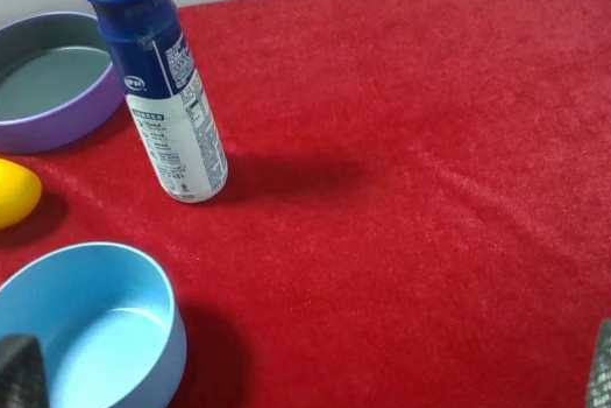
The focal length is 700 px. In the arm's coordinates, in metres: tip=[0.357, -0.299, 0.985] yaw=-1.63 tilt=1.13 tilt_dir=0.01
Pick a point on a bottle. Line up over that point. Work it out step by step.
Bottle: pixel (158, 81)
Where the gripper would land: below the picture
Error right in the picture ≈ -0.103 m
Error up in the picture ≈ 0.278 m
Picture right, in the arm's axes = (cos(yaw), sin(yaw)) = (cos(-1.63), sin(-1.63)) = (-0.059, -0.998)
Picture up, in the arm's axes = (-sin(yaw), cos(yaw)) = (0.998, -0.059)
Move = error right × picture right + error up × picture up = -0.103 × (-0.059, -0.998) + 0.278 × (0.998, -0.059) = (0.284, 0.086) m
Goal = tip + move = (0.357, -0.299) + (0.284, 0.086) = (0.641, -0.213) m
Distance to move = √(0.284² + 0.086²) = 0.297 m
Already lined up (within 0.02 m)? 0.297 ≥ 0.02, so no
